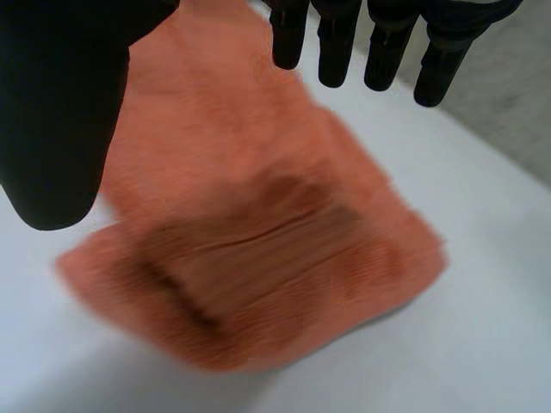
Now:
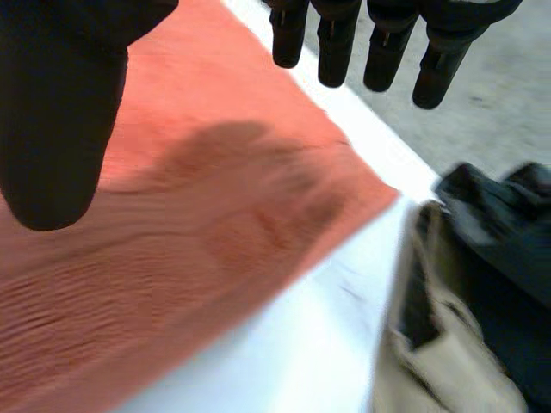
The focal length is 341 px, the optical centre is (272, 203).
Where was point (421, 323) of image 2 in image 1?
out of view
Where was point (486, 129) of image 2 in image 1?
out of view
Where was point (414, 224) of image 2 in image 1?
out of view
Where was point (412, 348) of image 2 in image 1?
out of view
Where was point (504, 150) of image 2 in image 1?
out of view
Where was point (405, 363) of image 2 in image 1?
out of view
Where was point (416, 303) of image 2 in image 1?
out of view
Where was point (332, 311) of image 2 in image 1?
out of view
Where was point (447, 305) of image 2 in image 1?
out of view
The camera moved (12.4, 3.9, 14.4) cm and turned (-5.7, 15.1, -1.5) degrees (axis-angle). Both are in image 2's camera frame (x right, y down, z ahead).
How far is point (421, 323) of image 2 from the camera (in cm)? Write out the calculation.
Match in image 1: out of view, so can't triangulate
Depth ~ 18.0 cm
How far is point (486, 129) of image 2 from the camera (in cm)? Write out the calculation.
Match in image 1: out of view, so can't triangulate
Depth ~ 47.1 cm
